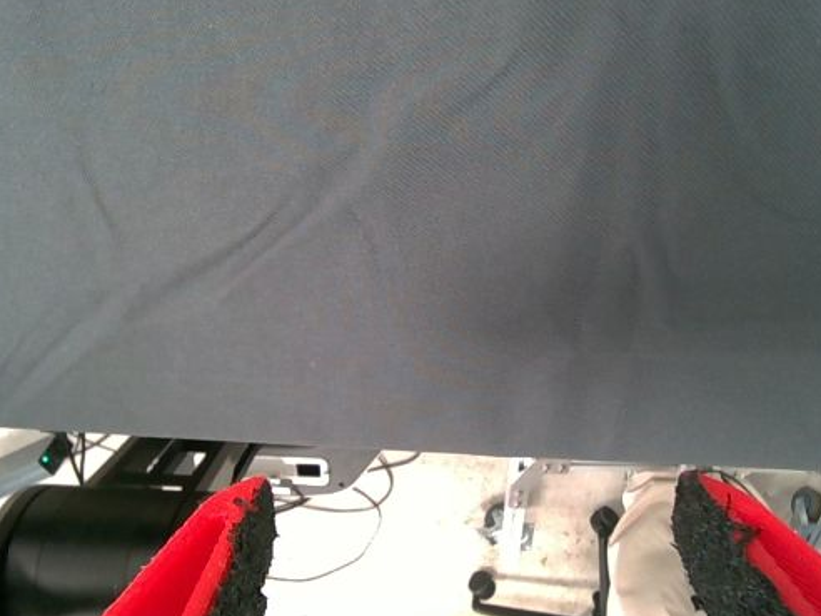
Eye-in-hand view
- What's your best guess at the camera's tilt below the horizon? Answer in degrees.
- around 60 deg
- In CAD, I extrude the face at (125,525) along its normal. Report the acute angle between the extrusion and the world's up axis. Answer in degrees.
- around 86 deg
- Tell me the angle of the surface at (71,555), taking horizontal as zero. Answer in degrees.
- around 58 deg
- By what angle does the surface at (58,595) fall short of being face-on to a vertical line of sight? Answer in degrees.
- around 30 deg
